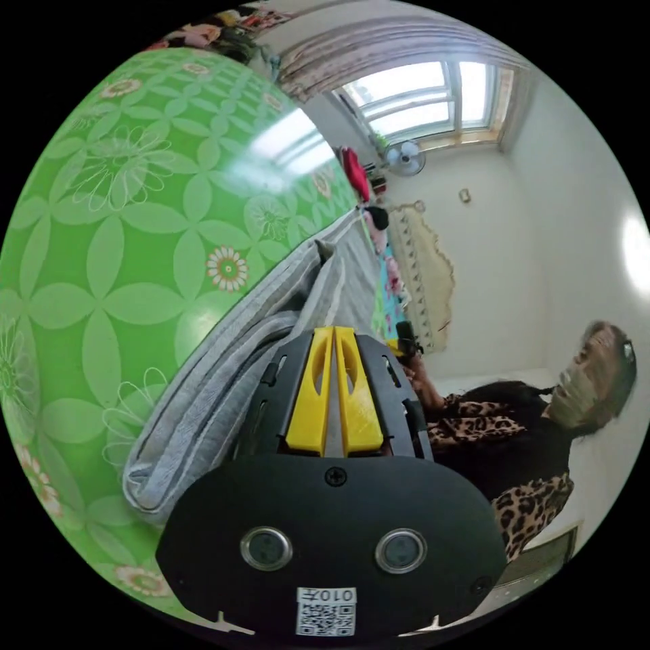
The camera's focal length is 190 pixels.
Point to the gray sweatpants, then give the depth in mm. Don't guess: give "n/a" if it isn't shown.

(x=217, y=386), 151 millimetres

